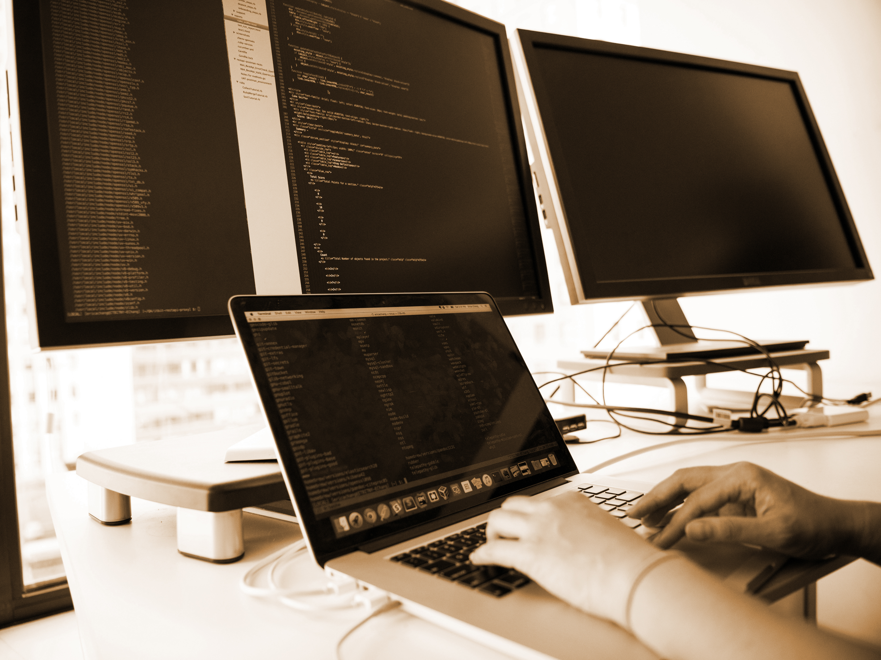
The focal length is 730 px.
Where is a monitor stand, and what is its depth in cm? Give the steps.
Location: (685, 339)
Edges: (581, 351), (803, 346)
Span in pixels = √((803 − 581)² + (351 − 346)²) = 222 px
True span ≈ 36.7 cm
Depth = focal length × true span / span in pixels = 730 × 36.7 / 222 = 120.7 cm
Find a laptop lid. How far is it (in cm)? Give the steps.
Location: (396, 409)
Edges: (247, 359), (575, 470)
Span in pixels = √((575 − 247)² + (470 − 359)²) = 346 px
True span ≈ 31.6 cm
Depth = focal length × true span / span in pixels = 730 × 31.6 / 346 = 66.7 cm
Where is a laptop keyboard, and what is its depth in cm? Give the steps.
Location: (473, 538)
Edges: (392, 560), (642, 494)
Span in pixels = √((642 − 392)² + (560 − 494)²) = 259 px
True span ≈ 20.7 cm
Depth = focal length × true span / span in pixels = 730 × 20.7 / 259 = 58.3 cm
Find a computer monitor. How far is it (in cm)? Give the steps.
Location: (682, 178)
Edges: (523, 88), (870, 278)
Span in pixels = √((870 − 523)² + (278 − 88)²) = 396 px
True span ≈ 63.0 cm
Depth = focal length × true span / span in pixels = 730 × 63.0 / 396 = 116.1 cm
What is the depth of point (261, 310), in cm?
65.2
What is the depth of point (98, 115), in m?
0.708
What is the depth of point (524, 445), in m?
0.728
